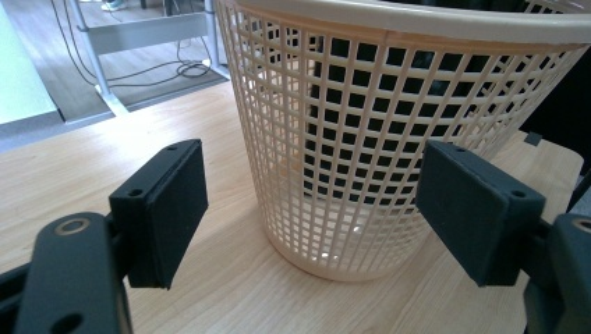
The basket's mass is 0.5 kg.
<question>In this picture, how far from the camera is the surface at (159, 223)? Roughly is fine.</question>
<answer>3 in.</answer>
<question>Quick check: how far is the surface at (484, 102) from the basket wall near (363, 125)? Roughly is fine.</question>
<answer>2 in.</answer>
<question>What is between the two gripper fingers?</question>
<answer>A cream mesh plastic basket</answer>
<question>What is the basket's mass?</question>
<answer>0.5 kg</answer>
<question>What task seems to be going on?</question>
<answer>Grasping a plastic basket</answer>
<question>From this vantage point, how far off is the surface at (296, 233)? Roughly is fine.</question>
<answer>10 in.</answer>
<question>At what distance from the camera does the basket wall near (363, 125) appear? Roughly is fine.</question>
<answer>6 in.</answer>
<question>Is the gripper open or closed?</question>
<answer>The gripper is open.</answer>
